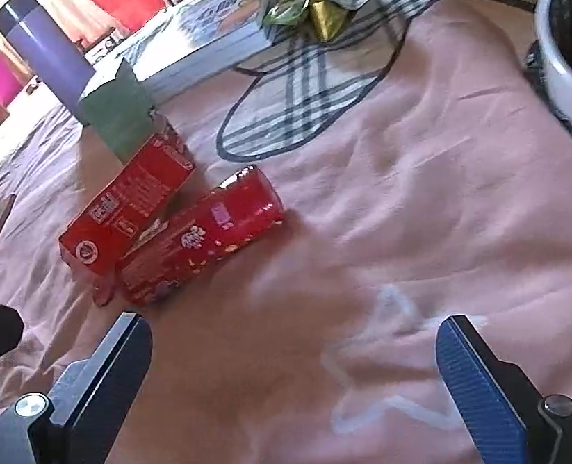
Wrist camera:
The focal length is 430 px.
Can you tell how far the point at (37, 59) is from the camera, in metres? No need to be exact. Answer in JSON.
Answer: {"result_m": 0.41}
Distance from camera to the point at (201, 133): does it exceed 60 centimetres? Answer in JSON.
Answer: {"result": false}
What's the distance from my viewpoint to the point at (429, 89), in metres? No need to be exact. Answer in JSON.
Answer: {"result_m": 0.19}
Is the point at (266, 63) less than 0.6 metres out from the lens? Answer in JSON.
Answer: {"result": true}
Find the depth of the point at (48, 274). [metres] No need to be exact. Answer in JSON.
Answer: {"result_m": 0.30}
